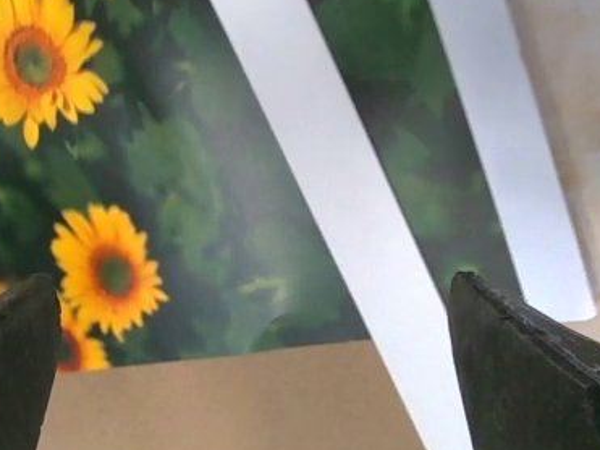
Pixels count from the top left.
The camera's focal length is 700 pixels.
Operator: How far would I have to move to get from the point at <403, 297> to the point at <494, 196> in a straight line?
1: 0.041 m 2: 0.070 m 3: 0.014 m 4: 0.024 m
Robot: 1
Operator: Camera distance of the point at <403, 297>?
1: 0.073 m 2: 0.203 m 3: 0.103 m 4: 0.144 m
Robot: 2
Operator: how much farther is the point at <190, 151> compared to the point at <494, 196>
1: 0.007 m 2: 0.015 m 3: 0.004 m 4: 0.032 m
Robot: 4
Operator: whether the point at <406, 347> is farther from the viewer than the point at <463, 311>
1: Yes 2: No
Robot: 1
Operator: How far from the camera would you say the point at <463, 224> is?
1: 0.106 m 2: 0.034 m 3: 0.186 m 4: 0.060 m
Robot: 3
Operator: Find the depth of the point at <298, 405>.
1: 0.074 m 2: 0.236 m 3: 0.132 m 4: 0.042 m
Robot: 2
